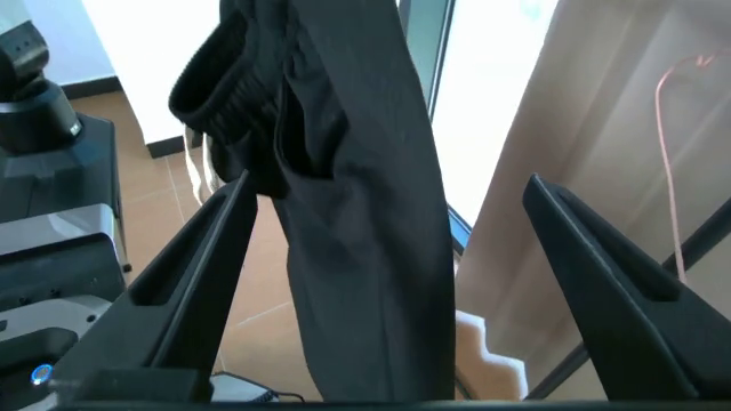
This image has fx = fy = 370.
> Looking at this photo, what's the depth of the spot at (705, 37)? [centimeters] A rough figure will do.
49 cm
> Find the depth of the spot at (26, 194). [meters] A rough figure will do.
0.44 m
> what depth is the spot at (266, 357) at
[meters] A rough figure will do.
1.19 m
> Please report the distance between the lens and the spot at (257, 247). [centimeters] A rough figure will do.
150 cm
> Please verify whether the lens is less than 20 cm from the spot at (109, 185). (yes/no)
no
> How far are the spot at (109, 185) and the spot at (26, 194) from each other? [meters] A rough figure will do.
0.08 m
